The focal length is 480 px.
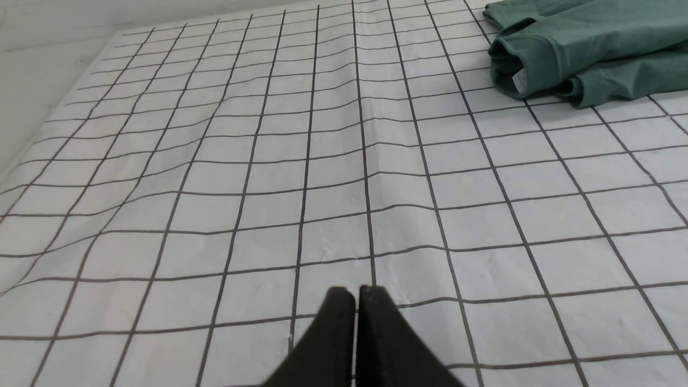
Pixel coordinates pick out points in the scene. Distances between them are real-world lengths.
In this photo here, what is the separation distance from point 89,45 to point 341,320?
727 millimetres

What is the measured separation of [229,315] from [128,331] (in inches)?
2.37

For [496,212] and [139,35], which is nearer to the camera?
[496,212]

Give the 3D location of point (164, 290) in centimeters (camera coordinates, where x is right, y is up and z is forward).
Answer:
(-11.6, -5.8, 31.2)

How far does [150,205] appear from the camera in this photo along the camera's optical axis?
1.232 ft

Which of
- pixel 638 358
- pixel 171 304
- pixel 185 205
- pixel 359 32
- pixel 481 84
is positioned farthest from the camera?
pixel 359 32

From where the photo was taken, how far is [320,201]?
361 mm

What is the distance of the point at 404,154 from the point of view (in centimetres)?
39.0

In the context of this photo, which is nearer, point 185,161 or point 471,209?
point 471,209

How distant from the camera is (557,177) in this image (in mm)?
347

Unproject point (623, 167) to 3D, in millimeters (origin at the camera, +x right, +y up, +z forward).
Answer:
(196, 22, 345)

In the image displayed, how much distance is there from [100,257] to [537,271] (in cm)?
28.5

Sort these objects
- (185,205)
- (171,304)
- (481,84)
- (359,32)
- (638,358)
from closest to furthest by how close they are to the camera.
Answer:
(638,358) < (171,304) < (185,205) < (481,84) < (359,32)

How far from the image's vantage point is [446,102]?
447 mm

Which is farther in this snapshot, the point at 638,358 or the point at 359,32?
the point at 359,32

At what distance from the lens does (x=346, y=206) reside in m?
0.352

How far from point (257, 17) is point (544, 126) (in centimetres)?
45.3

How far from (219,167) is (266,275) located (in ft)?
0.449

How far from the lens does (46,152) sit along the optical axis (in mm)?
465

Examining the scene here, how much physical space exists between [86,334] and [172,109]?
0.916 feet

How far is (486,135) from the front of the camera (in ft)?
1.309

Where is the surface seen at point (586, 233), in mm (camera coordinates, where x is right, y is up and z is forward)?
(149, -21, 303)

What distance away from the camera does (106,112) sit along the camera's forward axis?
518mm
